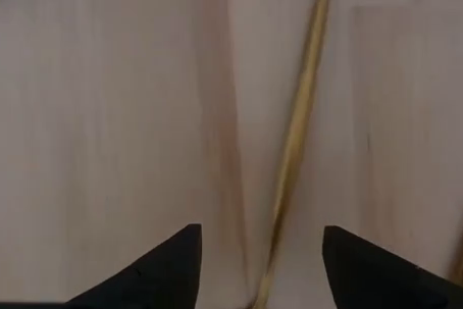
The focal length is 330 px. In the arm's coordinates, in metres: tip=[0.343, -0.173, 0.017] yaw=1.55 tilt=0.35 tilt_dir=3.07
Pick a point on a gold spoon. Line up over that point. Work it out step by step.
Gold spoon: pixel (281, 213)
Where the gripper would land: (263, 236)
Offset right in the picture ≈ 0.007 m
Offset up in the picture ≈ 0.008 m
Picture right, in the arm's axes = (cos(yaw), sin(yaw)) = (cos(1.55), sin(1.55)) = (0.021, 1.000)
Picture up, in the arm's axes = (-sin(yaw), cos(yaw)) = (-1.000, 0.021)
Move = offset right × picture right + offset up × picture up = 0.007 × (0.021, 1.000) + 0.008 × (-1.000, 0.021) = (-0.008, 0.007) m
Target = tip + move = (0.343, -0.173) + (-0.008, 0.007) = (0.335, -0.166) m
Length of the move = √((-0.008)² + 0.007²) = 0.011 m
Lined up before the move (within 0.02 m)? 0.011 < 0.02, so yes
